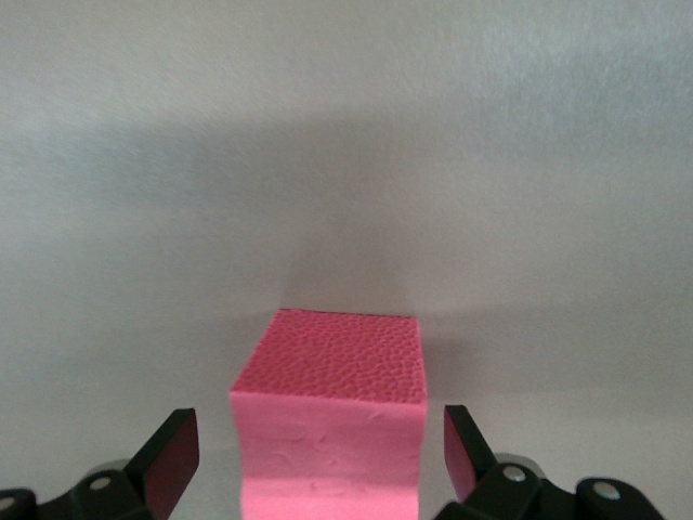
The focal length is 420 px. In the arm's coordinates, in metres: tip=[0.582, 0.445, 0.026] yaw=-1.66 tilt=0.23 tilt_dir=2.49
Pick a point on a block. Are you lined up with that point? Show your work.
Block: pixel (328, 394)
Where the gripper would land: (321, 414)
Offset right in the picture ~ 0.008 m
Offset up in the picture ~ 0.032 m
Picture right, in the arm's axes = (cos(yaw), sin(yaw)) = (cos(-1.66), sin(-1.66)) = (-0.089, -0.996)
Picture up, in the arm's axes = (-sin(yaw), cos(yaw)) = (0.996, -0.089)
Move = offset right * picture right + offset up * picture up = 0.008 * (-0.089, -0.996) + 0.032 * (0.996, -0.089) = (0.031, -0.011) m
New position = tip + move = (0.582, 0.445) + (0.031, -0.011) = (0.613, 0.434) m
Length of the move = sqrt(0.031**2 + (-0.011)**2) = 0.033 m
Lined up (within 0.02 m)? 0.033 >= 0.02, so no
